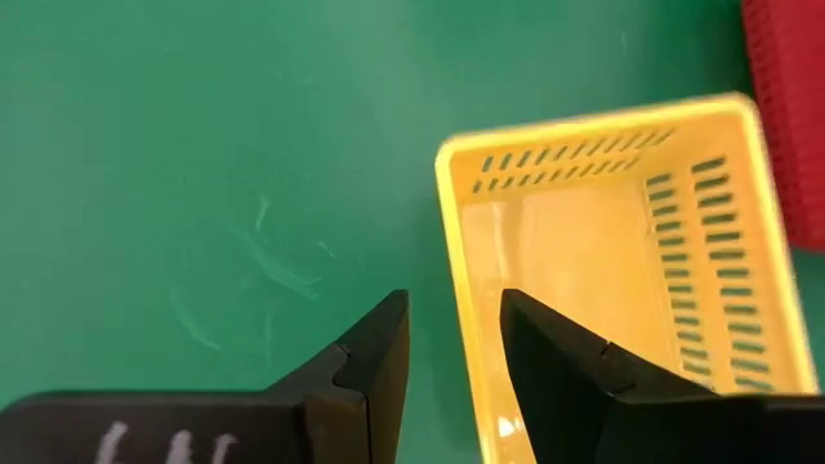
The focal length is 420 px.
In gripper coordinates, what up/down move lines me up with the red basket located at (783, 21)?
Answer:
7.8 centimeters up
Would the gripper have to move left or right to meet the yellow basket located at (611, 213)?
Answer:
Right
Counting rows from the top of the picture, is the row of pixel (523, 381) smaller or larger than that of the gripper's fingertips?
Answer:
Larger
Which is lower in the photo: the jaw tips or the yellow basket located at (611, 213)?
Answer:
The jaw tips
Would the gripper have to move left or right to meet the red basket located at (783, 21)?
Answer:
Right
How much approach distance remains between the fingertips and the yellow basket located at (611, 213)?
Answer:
Roughly 8.8 centimeters
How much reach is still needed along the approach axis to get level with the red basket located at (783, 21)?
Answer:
Roughly 10.2 centimeters
